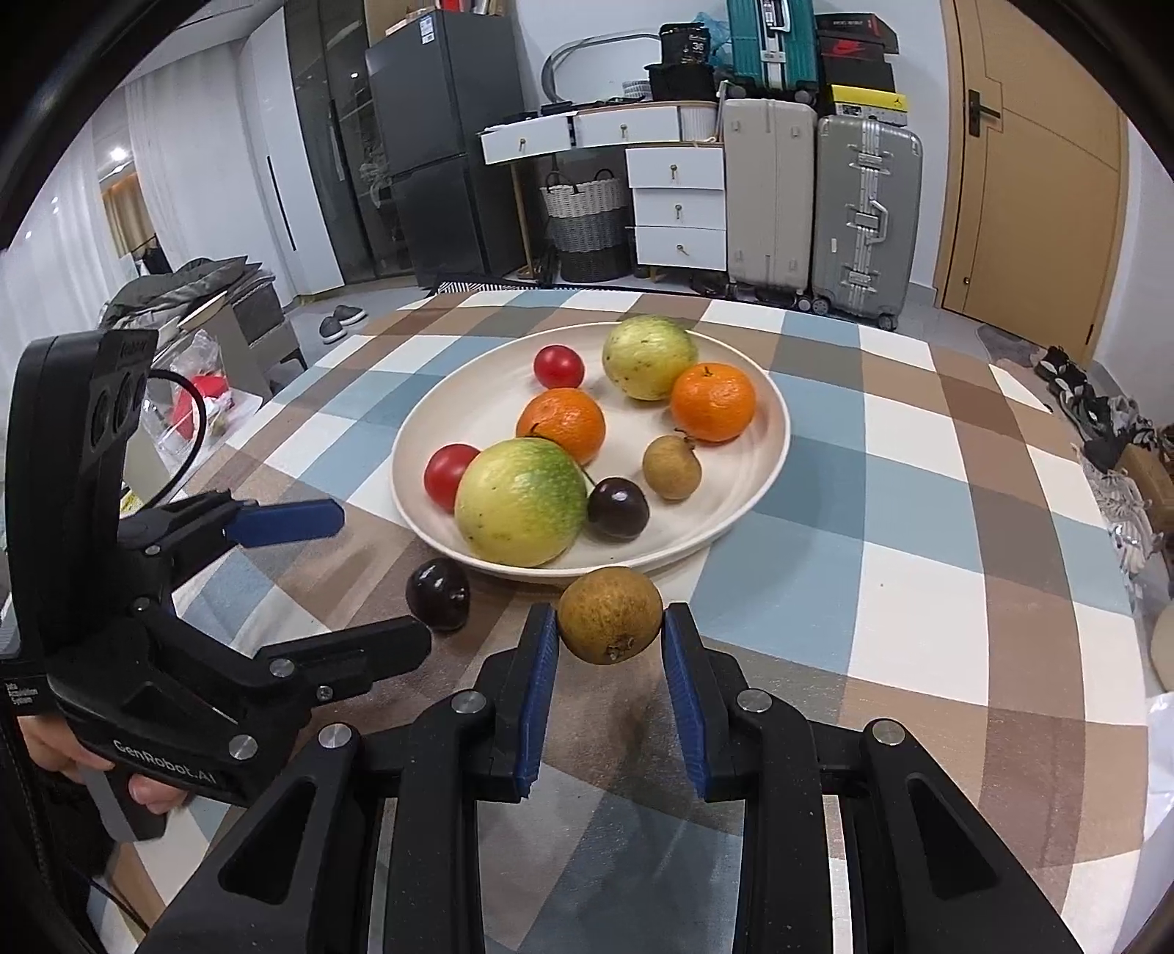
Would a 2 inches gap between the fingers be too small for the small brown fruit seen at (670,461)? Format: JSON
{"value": false}
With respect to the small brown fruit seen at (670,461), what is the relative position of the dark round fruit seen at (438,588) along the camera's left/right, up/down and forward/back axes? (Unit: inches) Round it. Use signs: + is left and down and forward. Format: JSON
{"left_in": 3, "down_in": 2, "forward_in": -1}
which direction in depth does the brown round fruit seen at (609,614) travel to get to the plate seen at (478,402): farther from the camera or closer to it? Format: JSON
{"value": "farther"}
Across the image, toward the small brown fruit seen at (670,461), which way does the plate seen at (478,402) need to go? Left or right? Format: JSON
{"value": "right"}
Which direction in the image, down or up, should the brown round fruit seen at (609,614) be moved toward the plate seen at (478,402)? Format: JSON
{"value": "up"}
